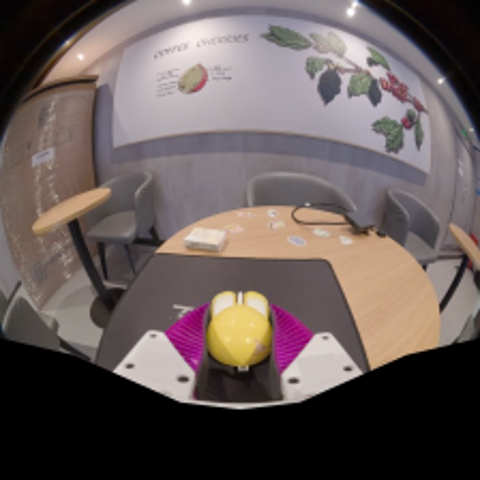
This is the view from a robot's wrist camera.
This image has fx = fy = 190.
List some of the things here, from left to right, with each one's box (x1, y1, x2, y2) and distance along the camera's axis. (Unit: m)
1. gray chair: [84, 171, 161, 279], 1.540 m
2. black mat: [96, 255, 369, 371], 0.230 m
3. small round wooden table: [159, 206, 439, 369], 0.288 m
4. gray chair: [246, 171, 356, 214], 1.069 m
5. white paper piece: [313, 227, 330, 238], 0.387 m
6. black power adapter: [343, 212, 375, 234], 0.362 m

